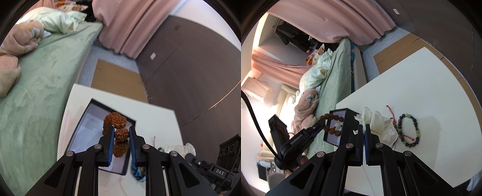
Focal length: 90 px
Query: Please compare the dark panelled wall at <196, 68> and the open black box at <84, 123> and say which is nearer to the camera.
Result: The open black box.
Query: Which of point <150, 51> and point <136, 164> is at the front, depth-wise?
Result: Point <136, 164>.
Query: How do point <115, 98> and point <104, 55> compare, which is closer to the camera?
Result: Point <115, 98>.
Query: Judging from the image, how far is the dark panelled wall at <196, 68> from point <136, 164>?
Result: 89.0 centimetres.
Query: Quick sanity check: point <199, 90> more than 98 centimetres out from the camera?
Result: Nope.
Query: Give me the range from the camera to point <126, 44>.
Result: 126.6 centimetres.
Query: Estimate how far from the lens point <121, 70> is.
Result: 122.0 centimetres.
